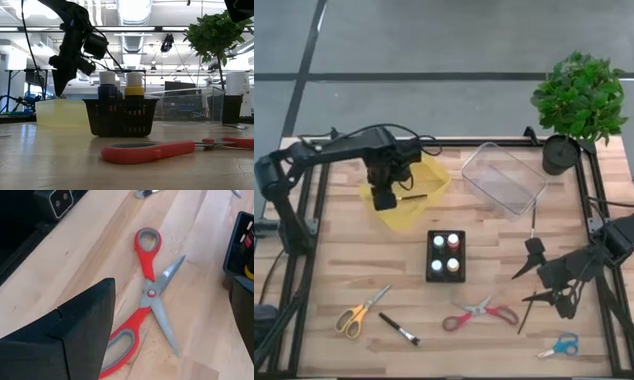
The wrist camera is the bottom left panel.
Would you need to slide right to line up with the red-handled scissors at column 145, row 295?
no
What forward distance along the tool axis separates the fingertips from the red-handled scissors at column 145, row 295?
Around 16.4 centimeters forward.
